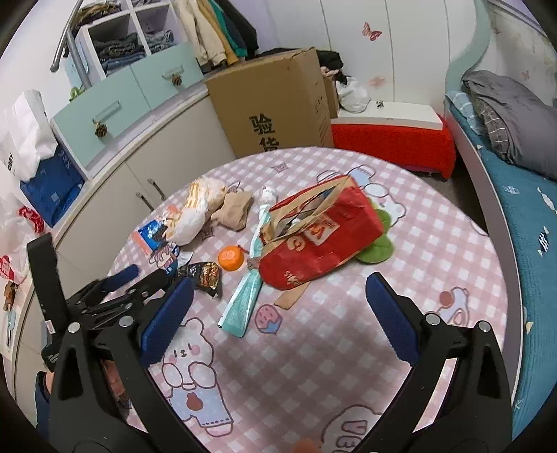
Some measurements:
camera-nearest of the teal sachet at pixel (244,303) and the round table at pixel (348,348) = round table
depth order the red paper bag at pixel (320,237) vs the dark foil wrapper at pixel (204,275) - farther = dark foil wrapper
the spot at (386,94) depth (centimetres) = 115
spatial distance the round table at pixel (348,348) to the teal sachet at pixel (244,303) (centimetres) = 11
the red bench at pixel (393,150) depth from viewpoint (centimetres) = 109
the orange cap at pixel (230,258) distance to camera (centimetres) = 24
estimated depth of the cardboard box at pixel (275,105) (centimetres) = 80
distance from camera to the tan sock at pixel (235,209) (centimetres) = 27
